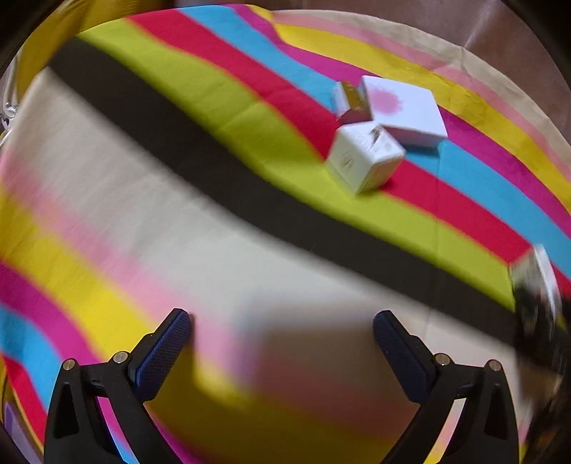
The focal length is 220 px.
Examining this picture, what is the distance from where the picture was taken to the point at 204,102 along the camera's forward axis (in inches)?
4.73

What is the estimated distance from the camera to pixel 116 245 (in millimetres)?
113

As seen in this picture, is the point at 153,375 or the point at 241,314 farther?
the point at 241,314

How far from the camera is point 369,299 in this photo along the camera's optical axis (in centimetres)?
12.0

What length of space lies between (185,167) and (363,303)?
13.8 centimetres

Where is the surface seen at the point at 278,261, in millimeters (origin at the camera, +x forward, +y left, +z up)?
(132, 2, -10)

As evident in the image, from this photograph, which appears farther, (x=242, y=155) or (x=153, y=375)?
(x=242, y=155)

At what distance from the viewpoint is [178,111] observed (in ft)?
0.38

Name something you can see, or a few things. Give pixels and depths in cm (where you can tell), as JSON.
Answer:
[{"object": "gold-topped box", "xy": [351, 98], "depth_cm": 16.9}, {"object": "cube box", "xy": [364, 156], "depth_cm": 13.2}, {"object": "flat box", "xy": [403, 107], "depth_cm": 15.9}, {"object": "barcode box", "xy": [539, 274]}]

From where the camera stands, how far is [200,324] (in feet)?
0.36

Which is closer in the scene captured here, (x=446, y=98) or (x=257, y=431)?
(x=257, y=431)

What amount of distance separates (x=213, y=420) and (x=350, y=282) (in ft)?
0.36

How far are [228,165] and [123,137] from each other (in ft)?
0.25

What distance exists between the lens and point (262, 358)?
103 millimetres

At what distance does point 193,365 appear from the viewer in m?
0.10

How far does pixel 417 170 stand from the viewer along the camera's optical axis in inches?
7.11

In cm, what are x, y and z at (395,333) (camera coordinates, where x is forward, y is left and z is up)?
(8.6, -5.1, -4.1)

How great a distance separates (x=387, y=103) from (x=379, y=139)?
0.214ft
